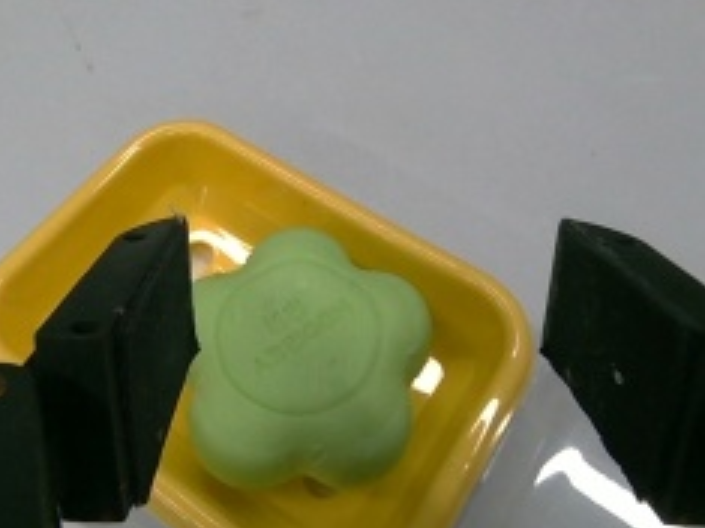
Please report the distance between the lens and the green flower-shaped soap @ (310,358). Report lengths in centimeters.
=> about 15 centimeters
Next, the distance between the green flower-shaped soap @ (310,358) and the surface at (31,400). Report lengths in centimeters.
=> about 9 centimeters
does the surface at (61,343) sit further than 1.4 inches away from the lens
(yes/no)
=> yes
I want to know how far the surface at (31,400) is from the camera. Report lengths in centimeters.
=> about 6 centimeters
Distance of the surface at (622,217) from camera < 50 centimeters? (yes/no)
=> yes
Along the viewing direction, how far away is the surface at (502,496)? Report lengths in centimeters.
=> about 18 centimeters
